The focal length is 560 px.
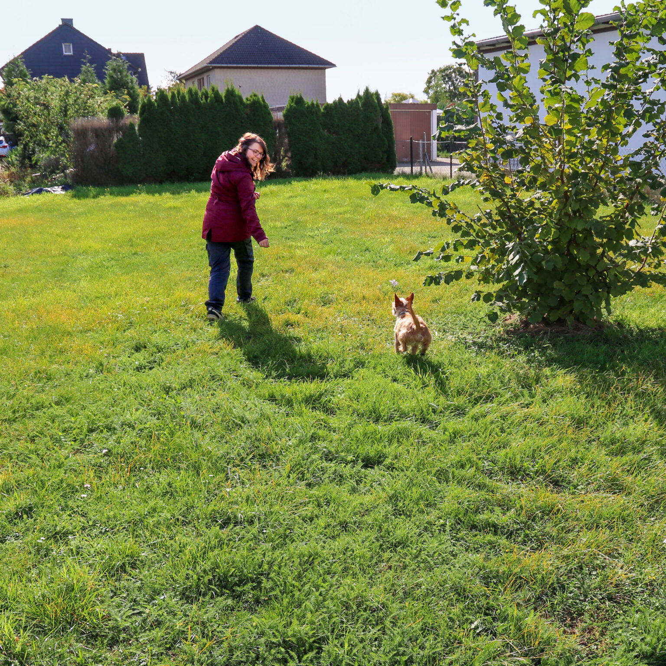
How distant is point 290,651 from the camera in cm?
222

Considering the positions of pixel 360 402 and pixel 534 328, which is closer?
pixel 360 402

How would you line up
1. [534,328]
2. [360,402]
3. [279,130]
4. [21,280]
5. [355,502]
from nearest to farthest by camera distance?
[355,502], [360,402], [534,328], [21,280], [279,130]

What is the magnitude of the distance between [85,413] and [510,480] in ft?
9.55

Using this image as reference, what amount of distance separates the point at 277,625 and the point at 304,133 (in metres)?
19.2

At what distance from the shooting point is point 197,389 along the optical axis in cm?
438

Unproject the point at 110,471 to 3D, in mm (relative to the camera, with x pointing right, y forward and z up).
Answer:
(-1324, 3320, -828)

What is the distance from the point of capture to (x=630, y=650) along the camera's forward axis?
2223mm

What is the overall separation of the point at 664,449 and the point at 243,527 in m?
2.62

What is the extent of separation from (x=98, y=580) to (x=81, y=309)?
439 cm

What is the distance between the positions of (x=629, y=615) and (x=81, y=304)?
6.10m

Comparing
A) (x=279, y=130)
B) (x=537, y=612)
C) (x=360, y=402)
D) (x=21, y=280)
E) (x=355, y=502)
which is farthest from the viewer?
(x=279, y=130)

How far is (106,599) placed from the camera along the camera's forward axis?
8.00 feet

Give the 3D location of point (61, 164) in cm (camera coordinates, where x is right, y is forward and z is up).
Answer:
(-1006, 2066, 626)

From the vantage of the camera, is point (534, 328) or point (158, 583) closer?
point (158, 583)

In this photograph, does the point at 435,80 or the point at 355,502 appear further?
the point at 435,80

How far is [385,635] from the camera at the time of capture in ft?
7.51

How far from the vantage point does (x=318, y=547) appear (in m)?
2.73

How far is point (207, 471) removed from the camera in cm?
333

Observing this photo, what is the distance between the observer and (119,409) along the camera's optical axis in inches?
158

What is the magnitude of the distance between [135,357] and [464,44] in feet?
12.9

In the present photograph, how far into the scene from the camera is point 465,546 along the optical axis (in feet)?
9.04

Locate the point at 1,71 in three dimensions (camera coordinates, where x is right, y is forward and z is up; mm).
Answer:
(-24353, 40875, 19199)
